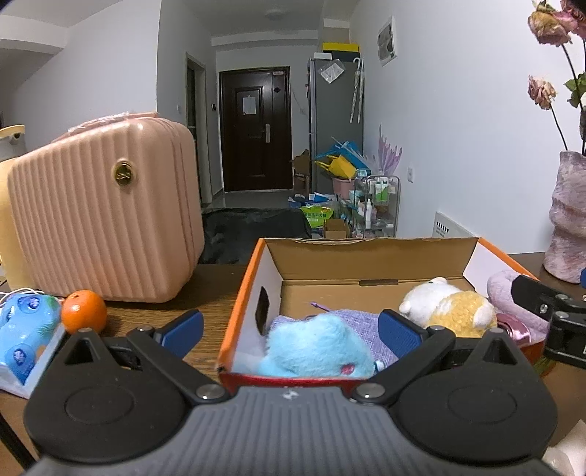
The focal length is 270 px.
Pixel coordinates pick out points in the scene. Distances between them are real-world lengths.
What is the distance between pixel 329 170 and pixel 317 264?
235.7cm

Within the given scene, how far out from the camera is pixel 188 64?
2.821 m

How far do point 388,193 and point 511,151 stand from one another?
102.9cm

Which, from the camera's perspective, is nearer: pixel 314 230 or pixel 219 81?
pixel 314 230

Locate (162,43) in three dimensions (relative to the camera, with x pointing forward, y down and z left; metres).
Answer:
(1.902, -1.964, 1.262)

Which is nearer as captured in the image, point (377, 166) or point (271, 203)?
point (377, 166)

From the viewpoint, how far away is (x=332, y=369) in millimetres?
161

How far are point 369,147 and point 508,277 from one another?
252.3 centimetres

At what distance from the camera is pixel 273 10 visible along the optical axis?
2591mm

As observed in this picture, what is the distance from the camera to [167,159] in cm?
27.6

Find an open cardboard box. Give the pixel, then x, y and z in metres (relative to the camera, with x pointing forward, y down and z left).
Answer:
(370, 258), at (0.365, 0.019, -0.108)

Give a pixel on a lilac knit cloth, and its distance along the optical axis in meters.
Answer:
[361, 322], 0.235 meters

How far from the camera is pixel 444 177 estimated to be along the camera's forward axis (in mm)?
1203

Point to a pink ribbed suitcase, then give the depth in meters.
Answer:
[106,209], 0.263 meters

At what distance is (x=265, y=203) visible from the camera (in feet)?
12.848

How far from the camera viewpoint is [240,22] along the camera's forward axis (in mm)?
2903

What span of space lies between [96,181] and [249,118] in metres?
4.452

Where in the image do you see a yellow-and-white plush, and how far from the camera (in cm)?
(449, 304), 20.6 cm

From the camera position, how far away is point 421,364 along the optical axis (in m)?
0.071

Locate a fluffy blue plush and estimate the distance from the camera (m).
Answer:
(315, 348), 0.167 m

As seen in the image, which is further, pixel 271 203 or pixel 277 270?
pixel 271 203

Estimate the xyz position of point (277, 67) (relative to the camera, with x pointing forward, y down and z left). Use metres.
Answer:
(3.823, -2.917, 0.234)
